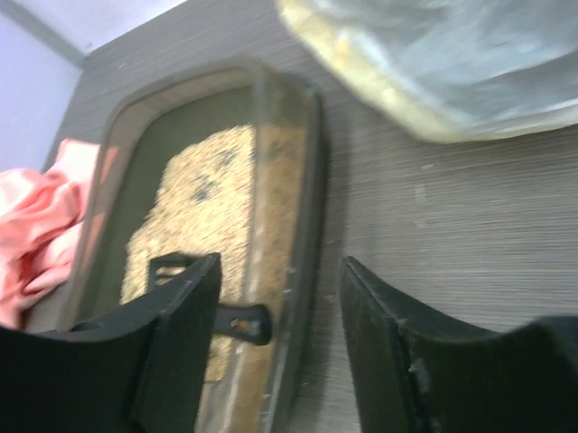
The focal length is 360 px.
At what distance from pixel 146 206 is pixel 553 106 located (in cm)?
40.2

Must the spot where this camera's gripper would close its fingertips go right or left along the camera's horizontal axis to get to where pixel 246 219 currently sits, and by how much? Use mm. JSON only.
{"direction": "left", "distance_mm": 36}

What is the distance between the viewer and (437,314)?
85 millimetres

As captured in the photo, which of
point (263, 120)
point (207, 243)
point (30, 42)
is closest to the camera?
point (263, 120)

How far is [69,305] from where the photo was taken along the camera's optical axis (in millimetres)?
349

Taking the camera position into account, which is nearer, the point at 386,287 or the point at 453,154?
the point at 386,287

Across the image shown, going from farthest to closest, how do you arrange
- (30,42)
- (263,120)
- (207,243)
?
1. (30,42)
2. (207,243)
3. (263,120)

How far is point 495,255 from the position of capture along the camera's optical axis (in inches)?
9.73

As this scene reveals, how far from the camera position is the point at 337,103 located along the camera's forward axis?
372 millimetres

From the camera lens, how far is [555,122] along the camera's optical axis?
0.168 metres

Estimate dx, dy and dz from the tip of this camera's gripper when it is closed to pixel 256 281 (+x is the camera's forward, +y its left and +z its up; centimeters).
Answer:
(8.6, 1.6, -2.3)

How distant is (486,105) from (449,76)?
0.080 ft

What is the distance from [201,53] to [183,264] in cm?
36.3

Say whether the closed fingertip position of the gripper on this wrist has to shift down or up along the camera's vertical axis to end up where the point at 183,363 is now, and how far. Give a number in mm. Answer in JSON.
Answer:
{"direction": "down", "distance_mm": 22}

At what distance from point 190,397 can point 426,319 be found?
71mm

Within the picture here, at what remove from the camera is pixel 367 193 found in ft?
1.036

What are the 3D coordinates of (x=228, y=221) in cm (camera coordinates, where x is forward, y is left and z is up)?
(37.3, 5.9, -0.1)

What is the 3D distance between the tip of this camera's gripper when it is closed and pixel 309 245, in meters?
0.123

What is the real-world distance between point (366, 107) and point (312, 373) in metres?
0.251

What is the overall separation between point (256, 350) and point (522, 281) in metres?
0.181

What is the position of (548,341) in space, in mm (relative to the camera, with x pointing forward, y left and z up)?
(37, -28, -13)

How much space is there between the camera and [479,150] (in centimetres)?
28.0

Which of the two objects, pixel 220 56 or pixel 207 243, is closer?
pixel 207 243

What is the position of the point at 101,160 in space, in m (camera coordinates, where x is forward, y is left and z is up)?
(0.374, 0.194, 0.064)

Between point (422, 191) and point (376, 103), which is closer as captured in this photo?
point (376, 103)

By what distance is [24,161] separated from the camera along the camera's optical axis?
0.737 meters

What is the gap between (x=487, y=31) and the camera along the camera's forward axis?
0.529ft
